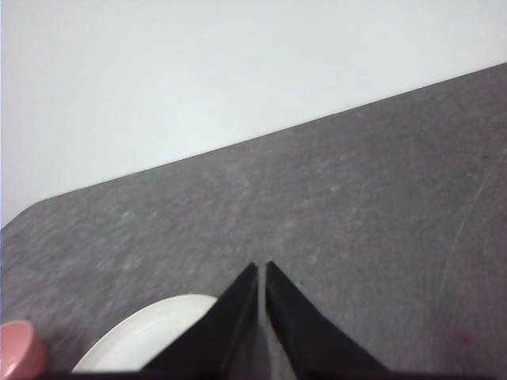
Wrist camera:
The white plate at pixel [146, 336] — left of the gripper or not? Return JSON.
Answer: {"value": true}
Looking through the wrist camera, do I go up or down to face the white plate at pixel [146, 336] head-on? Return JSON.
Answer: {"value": "down"}
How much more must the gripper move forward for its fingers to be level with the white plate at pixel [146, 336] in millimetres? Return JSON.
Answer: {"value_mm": 198}
